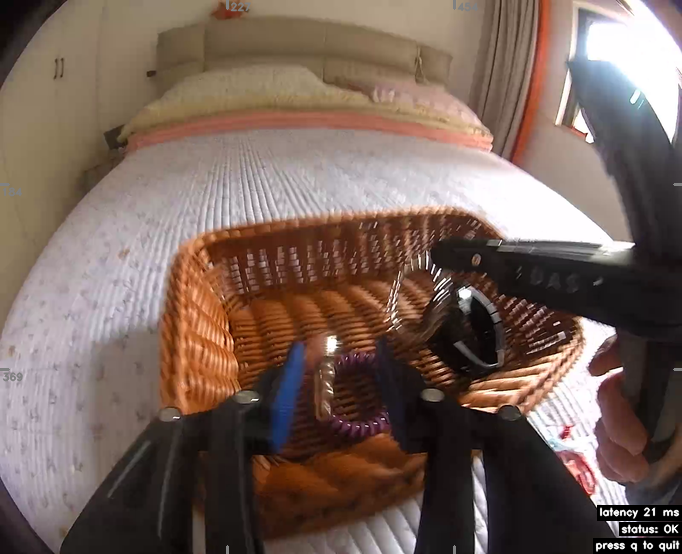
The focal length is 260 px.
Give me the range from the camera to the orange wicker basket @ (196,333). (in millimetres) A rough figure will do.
127
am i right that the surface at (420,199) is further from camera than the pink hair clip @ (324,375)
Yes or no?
Yes.
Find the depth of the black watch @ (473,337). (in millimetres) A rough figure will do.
156
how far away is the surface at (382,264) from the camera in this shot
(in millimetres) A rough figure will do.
235
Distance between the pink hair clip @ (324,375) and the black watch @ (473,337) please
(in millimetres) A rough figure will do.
100
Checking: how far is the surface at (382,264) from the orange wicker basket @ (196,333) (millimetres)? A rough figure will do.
166
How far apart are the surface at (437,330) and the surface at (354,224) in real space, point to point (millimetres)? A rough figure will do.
105
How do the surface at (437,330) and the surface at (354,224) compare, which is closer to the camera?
surface at (437,330)
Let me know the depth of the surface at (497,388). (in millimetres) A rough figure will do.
126
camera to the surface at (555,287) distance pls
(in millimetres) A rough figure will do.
62
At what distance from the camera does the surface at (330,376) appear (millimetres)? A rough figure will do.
140
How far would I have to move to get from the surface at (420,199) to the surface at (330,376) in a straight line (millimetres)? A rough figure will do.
375
